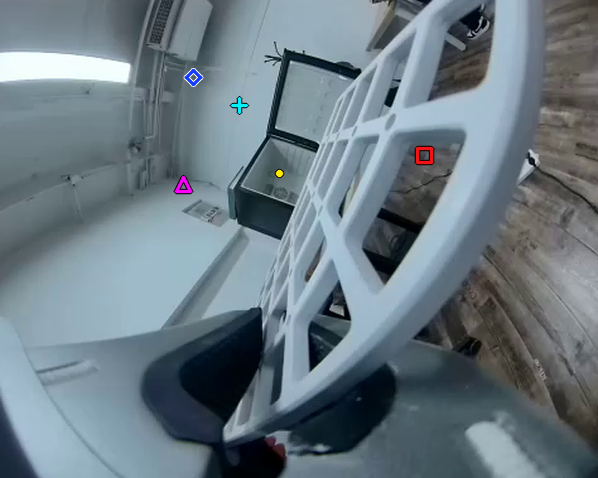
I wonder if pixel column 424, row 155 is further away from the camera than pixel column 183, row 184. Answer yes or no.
No
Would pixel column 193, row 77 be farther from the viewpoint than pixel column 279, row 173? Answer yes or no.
Yes
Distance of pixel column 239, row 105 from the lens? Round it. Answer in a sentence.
The distance from the camera to pixel column 239, row 105 is 2.1 m.
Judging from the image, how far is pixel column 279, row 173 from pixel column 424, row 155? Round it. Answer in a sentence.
The distance from pixel column 279, row 173 to pixel column 424, row 155 is 1.3 m.
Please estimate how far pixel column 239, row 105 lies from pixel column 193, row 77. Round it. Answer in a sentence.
distance from pixel column 239, row 105 to pixel column 193, row 77 is roughly 0.8 m
